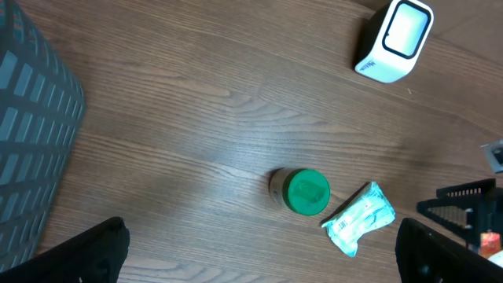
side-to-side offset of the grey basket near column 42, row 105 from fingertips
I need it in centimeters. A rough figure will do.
Left 20 centimeters.
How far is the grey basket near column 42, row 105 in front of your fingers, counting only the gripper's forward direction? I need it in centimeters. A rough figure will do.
16 centimeters.
